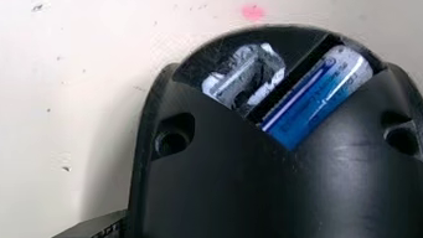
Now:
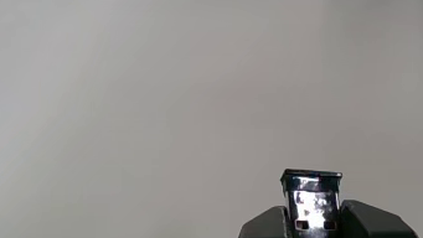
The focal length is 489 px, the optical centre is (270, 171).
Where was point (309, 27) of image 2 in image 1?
out of view
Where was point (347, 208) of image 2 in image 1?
on the gripper
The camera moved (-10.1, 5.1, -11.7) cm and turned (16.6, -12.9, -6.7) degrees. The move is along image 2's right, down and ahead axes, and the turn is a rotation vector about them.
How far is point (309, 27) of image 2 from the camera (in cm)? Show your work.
In image 1: out of view, so can't triangulate
Depth ≈ 29.0 cm
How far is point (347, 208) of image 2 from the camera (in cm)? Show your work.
In image 1: it moves with the camera, so can't triangulate
Depth ≈ 9.4 cm
